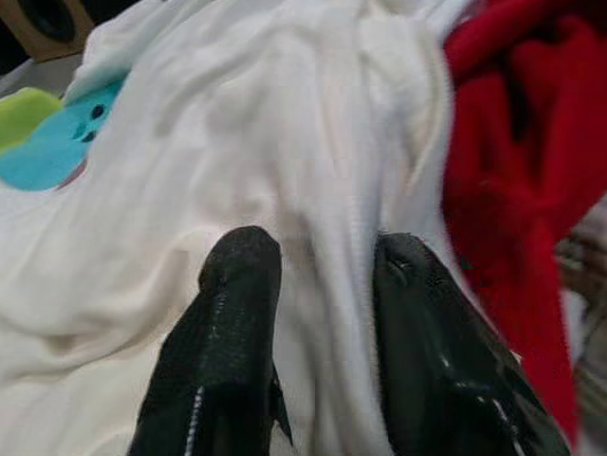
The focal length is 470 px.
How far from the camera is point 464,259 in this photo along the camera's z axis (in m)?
0.118

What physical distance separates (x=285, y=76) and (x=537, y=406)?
9.3 cm

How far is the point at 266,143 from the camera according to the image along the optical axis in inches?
4.66

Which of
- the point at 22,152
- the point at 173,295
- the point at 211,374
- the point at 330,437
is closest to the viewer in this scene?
the point at 211,374

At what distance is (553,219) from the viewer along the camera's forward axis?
4.80 inches

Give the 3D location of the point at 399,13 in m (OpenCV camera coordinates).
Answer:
(0.029, -0.065, 0.140)

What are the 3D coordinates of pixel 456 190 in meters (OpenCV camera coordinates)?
(0.039, -0.010, 0.121)

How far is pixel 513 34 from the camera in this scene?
139 mm

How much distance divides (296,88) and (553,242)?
0.077 m

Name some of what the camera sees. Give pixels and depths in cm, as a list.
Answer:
- white shirt [289,146]: 11.0 cm

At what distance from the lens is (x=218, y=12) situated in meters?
0.170

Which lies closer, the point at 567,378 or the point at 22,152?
the point at 567,378

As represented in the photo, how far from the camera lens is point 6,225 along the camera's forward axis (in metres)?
0.174

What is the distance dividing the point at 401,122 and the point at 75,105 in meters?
0.199

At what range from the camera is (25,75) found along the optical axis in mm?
860

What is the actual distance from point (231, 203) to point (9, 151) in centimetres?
15.9

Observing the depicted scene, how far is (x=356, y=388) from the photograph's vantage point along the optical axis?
0.253 feet

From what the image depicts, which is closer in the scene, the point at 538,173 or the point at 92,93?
the point at 538,173
